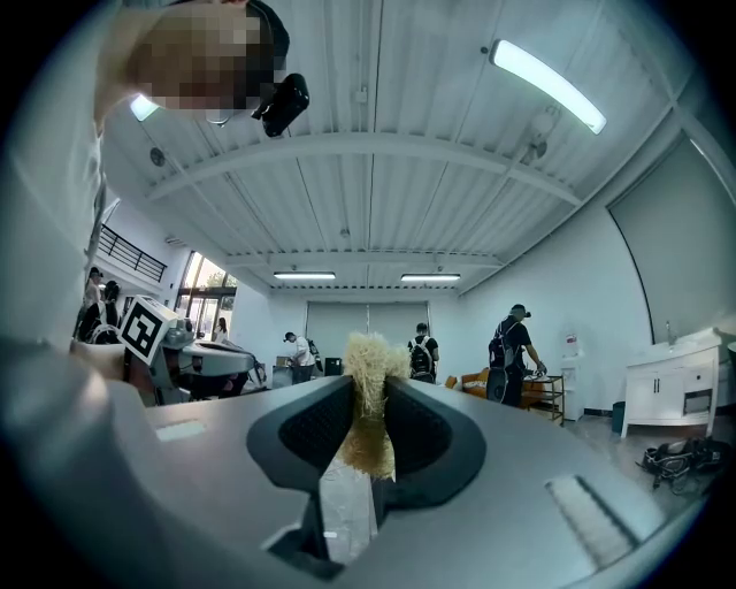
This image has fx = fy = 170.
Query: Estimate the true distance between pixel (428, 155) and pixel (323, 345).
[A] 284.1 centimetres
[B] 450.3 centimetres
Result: B
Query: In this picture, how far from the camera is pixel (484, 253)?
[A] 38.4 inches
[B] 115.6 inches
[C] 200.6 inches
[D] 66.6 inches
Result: B
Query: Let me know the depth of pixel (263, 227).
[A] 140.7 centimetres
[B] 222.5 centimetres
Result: B
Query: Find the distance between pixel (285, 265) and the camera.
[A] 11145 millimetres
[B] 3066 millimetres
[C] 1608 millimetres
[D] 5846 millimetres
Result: B
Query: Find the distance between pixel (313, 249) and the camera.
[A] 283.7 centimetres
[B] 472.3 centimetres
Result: A
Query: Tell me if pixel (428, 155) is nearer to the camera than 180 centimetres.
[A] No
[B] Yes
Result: B
